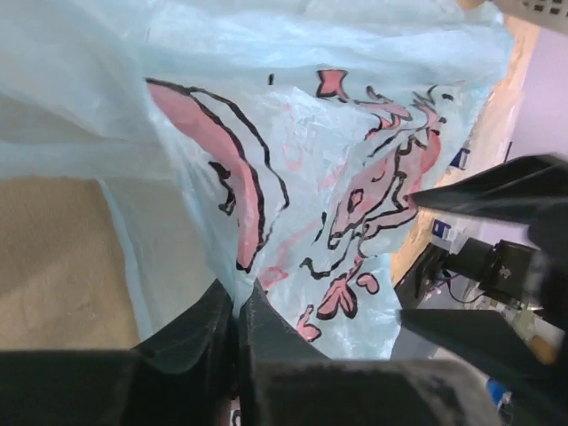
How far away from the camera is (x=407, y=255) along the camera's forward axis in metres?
0.51

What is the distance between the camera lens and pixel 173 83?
0.15 meters

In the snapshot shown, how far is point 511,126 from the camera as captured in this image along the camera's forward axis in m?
0.73

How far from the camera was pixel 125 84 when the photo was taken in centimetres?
13.2

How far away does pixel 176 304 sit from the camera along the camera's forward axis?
0.20 metres

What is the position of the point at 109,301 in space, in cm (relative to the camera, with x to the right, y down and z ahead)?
(-7.8, 3.9, 16.4)

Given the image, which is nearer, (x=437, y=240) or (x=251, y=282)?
(x=251, y=282)

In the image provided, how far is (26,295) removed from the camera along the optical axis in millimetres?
133

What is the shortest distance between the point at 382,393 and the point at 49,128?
0.427ft

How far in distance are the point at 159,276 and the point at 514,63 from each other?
620mm

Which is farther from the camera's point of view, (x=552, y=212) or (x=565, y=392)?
(x=565, y=392)

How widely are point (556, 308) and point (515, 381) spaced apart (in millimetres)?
51

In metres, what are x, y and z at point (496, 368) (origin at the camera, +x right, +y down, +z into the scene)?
(0.133, 0.098, 0.245)

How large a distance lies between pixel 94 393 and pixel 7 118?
4.54 inches

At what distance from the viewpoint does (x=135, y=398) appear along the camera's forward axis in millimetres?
35

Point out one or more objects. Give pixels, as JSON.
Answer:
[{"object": "bag film", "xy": [241, 297]}]

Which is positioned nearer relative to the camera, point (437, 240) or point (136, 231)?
point (136, 231)

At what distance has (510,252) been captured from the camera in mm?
559
